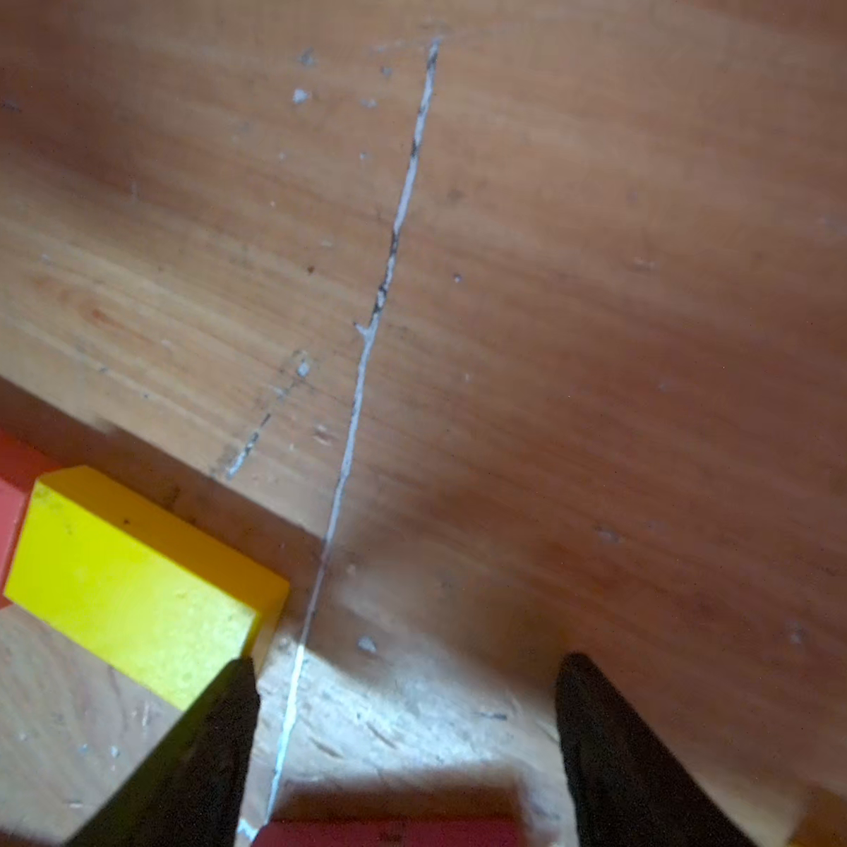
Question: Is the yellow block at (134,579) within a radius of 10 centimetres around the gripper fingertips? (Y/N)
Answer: Y

